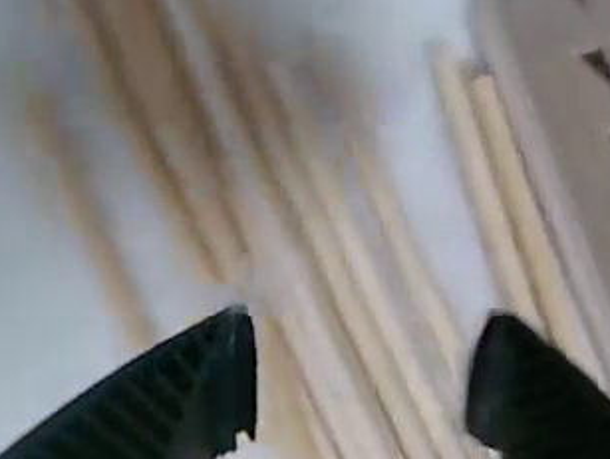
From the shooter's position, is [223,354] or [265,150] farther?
[265,150]

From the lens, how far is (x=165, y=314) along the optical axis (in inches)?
6.98

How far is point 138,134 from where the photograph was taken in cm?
17.7

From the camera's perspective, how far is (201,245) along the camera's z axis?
179 millimetres

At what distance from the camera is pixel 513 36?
0.19m

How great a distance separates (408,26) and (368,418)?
3.23 inches

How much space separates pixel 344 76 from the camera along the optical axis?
7.31 inches

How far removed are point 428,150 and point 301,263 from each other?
1.43 inches

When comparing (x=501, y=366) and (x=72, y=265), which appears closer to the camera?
(x=501, y=366)

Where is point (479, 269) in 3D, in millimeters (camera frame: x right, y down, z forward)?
(37, 8, 191)

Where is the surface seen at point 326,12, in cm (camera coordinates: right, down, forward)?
(0.5, -4.5, 18.5)

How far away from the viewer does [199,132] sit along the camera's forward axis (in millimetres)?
179

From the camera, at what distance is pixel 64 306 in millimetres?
173

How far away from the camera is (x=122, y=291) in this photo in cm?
17.6

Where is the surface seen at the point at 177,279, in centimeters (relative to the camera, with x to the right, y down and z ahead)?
(-2.5, 1.0, 17.8)

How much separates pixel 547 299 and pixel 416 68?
57 millimetres

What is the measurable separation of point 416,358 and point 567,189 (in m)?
0.05

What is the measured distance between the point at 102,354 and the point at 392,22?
0.296 ft

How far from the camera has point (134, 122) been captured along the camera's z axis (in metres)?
0.18

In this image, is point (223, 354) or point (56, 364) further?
point (56, 364)

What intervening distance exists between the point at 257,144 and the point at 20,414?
6.9 centimetres
